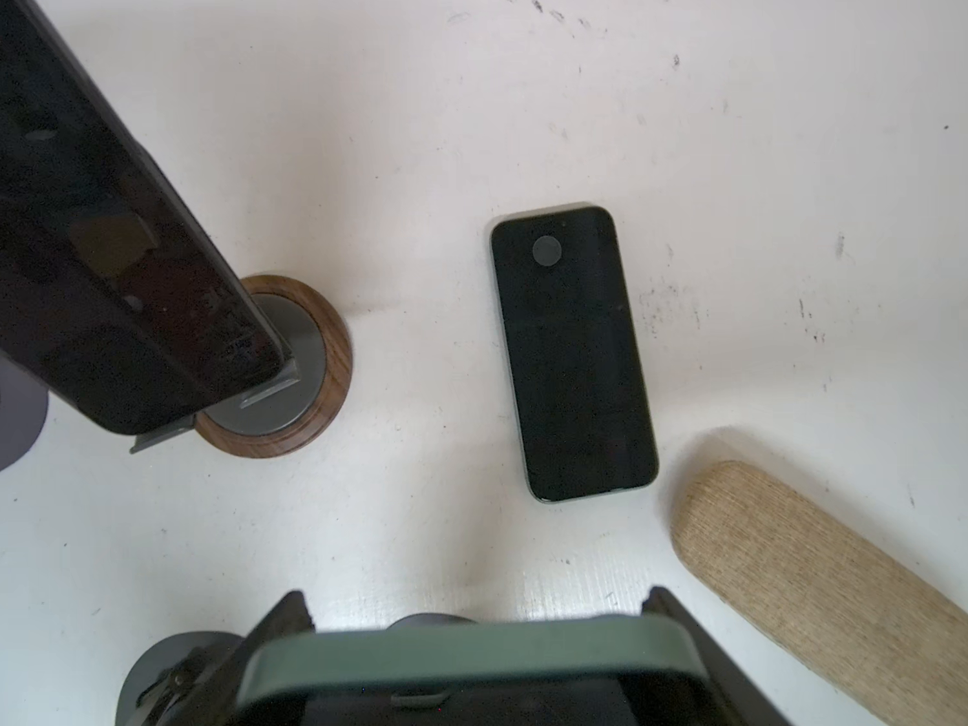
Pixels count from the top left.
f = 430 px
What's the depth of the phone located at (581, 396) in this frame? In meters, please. 0.232 meters
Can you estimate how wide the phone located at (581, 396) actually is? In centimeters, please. 6.9 centimeters
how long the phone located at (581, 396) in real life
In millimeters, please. 144 millimeters
